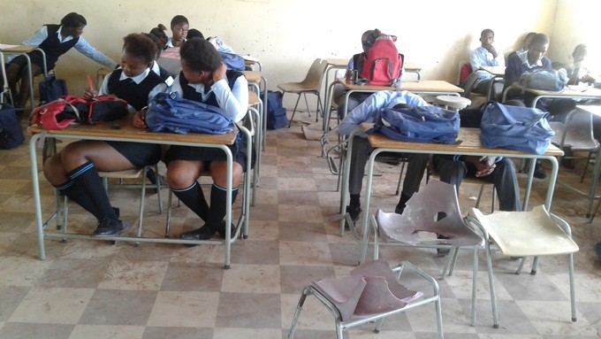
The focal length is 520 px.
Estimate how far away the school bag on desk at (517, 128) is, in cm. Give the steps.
Endpoints: (480, 123), (554, 133)
Physical size ~ 36.7 cm
Apparent size = sqrt((554 - 480)**2 + (133 - 123)**2) = 75 px
Distance = focal length * physical size / apparent size = 520 * 36.7 / 75 = 254.5 cm
